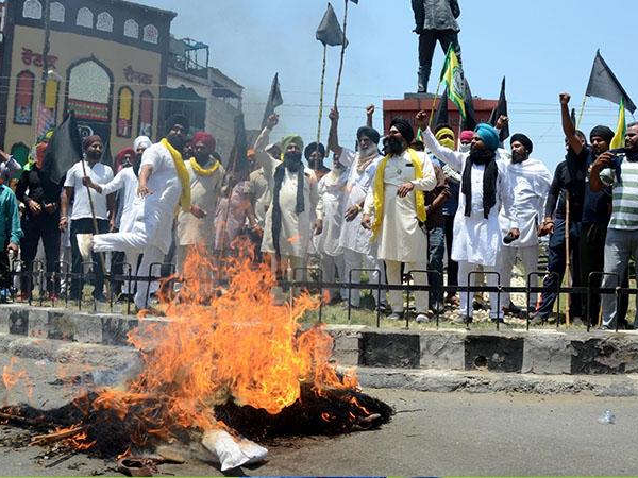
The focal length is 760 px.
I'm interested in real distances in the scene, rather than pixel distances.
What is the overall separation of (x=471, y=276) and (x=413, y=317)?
1.22 m

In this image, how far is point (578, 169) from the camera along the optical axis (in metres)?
8.15

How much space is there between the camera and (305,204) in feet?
30.8

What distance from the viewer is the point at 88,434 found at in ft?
13.5

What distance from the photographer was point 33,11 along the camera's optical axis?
99.8 ft

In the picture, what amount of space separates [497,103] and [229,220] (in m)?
4.94

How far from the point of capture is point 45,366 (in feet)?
23.5

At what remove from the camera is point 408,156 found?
26.7ft

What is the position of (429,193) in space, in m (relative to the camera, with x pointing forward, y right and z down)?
(9.20, 1.32, -0.54)

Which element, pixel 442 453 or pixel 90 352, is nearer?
pixel 442 453

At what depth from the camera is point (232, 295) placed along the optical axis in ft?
18.6

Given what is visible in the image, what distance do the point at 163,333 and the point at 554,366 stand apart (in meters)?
3.22

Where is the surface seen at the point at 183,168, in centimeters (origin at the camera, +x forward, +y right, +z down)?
(851, -151, -79)

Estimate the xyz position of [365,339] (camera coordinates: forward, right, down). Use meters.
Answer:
(6.53, 0.39, 0.86)

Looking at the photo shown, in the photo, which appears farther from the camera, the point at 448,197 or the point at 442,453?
the point at 448,197

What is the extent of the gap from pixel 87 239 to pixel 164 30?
18.8 feet

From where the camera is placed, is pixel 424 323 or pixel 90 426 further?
pixel 424 323

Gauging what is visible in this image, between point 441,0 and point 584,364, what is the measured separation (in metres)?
7.49

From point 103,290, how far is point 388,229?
350 centimetres

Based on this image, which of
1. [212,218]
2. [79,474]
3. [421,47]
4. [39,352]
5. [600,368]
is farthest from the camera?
[421,47]

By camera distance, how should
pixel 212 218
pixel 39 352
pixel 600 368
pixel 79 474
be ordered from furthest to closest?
pixel 212 218 → pixel 39 352 → pixel 600 368 → pixel 79 474

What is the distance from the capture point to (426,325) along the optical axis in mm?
7046

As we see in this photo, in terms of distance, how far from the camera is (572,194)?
808cm
